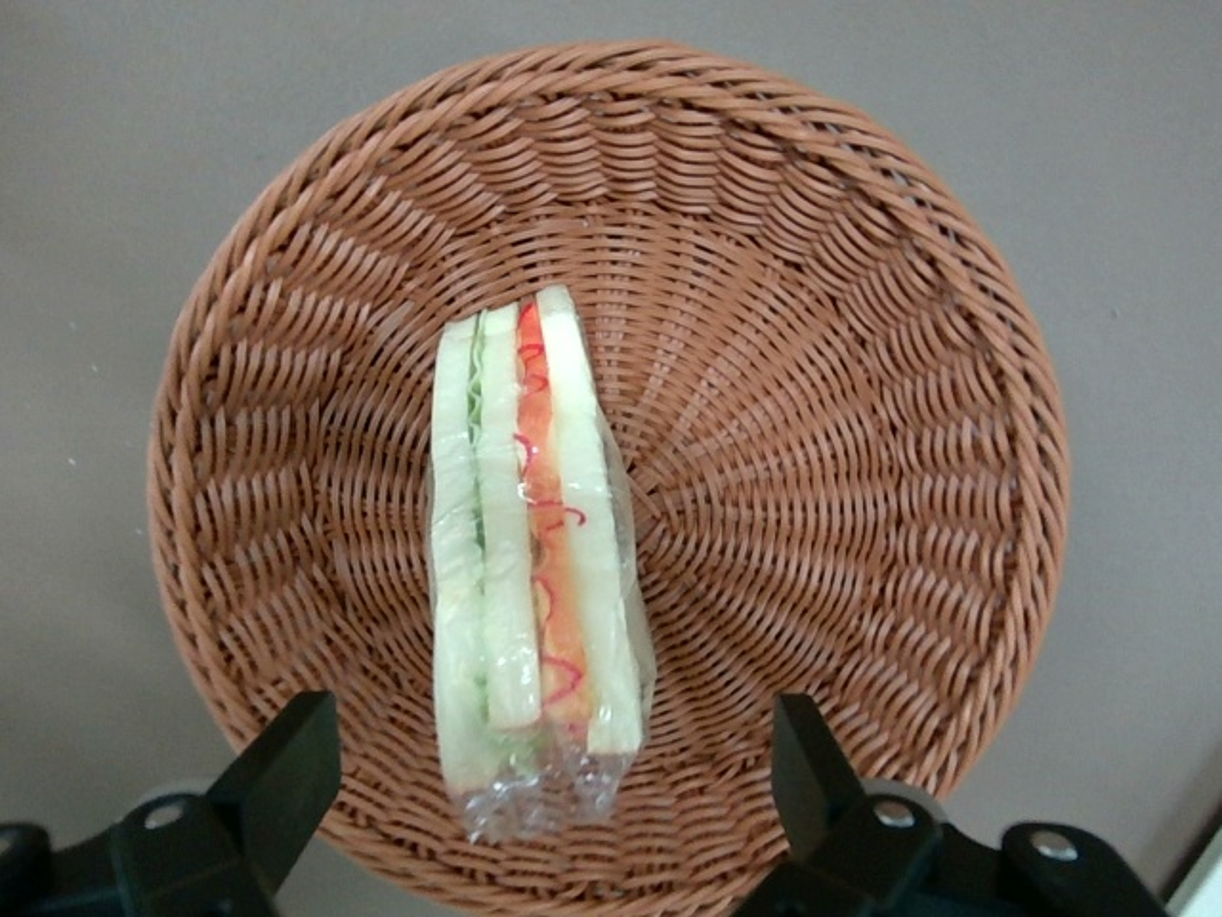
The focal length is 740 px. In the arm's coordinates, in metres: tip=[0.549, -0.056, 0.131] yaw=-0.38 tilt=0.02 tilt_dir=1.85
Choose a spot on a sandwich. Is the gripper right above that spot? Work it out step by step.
Sandwich: at (529, 574)
Spot straight below the gripper: (564, 686)
Offset right in the picture ≈ -0.009 m
Offset up in the picture ≈ 0.022 m
Picture right, in the arm's axes = (cos(yaw), sin(yaw)) = (cos(-0.38), sin(-0.38)) = (0.929, -0.371)
Picture up, in the arm's axes = (-sin(yaw), cos(yaw)) = (0.371, 0.929)
Move = offset right × picture right + offset up × picture up = -0.009 × (0.929, -0.371) + 0.022 × (0.371, 0.929) = (0.000, 0.024) m
Goal = tip + move = (0.549, -0.056) + (0.000, 0.024) = (0.549, -0.032) m
Length of the move = √(0.000² + 0.024²) = 0.024 m
Lined up (within 0.02 m)? 0.024 ≥ 0.02, so no
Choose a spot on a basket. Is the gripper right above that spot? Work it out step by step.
Basket: at (841, 381)
Spot straight below the gripper: (564, 686)
Offset right in the picture ≈ 0.094 m
Offset up in the picture ≈ 0.066 m
Picture right, in the arm's axes = (cos(yaw), sin(yaw)) = (cos(-0.38), sin(-0.38)) = (0.929, -0.371)
Picture up, in the arm's axes = (-sin(yaw), cos(yaw)) = (0.371, 0.929)
Move = offset right × picture right + offset up × picture up = 0.094 × (0.929, -0.371) + 0.066 × (0.371, 0.929) = (0.112, 0.026) m
Goal = tip + move = (0.549, -0.056) + (0.112, 0.026) = (0.661, -0.030) m
Length of the move = √(0.112² + 0.026²) = 0.115 m
Lined up (within 0.02 m)? 0.115 ≥ 0.02, so no
